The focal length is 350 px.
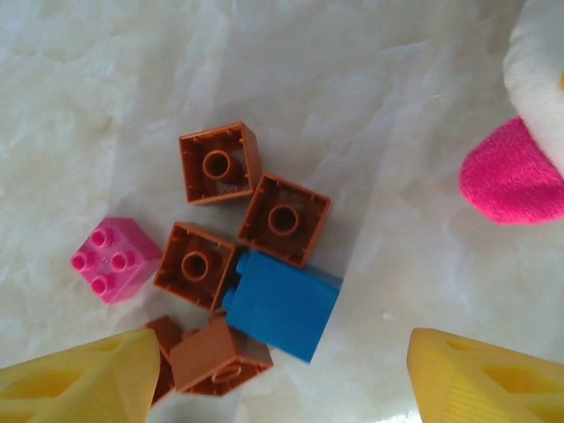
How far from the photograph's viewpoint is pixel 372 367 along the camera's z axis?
0.158 metres

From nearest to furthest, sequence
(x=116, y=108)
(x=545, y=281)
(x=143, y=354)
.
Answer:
(x=143, y=354)
(x=545, y=281)
(x=116, y=108)

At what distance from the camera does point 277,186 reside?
154 mm

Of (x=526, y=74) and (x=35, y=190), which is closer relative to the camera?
(x=526, y=74)

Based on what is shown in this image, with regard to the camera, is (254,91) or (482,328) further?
(254,91)

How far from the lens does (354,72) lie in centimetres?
16.6

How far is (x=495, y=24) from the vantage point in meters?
0.153

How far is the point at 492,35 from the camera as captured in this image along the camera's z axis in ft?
0.502

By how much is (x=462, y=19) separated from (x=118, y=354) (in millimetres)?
186

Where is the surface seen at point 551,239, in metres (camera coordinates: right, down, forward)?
(0.113, 0.010, 0.145)

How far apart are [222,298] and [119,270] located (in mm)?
51

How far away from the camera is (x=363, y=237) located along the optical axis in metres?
0.162

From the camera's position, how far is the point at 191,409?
0.177 metres

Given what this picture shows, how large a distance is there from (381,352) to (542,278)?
7.5 cm

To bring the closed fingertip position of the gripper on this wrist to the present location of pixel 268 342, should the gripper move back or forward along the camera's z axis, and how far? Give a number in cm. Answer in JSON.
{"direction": "forward", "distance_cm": 4.4}

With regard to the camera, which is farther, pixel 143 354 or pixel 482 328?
pixel 482 328

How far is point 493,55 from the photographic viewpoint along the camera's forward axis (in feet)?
0.501

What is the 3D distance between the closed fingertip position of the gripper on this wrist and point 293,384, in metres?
0.086

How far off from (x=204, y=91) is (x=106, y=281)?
10.7 centimetres

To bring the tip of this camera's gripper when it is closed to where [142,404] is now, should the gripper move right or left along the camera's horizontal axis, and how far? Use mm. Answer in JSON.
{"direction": "left", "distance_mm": 35}

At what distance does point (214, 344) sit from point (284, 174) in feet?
0.274

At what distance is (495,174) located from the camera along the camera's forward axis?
123mm

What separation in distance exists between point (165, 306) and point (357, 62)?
0.515 ft

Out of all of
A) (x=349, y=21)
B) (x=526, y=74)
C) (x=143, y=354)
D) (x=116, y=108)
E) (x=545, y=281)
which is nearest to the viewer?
(x=143, y=354)

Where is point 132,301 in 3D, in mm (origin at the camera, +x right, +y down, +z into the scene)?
(-81, 47, 187)

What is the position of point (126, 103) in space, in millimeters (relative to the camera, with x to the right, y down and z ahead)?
(-87, -62, 193)

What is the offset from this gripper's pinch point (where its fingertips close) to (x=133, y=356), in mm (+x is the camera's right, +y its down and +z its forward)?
(-34, -3, -15)
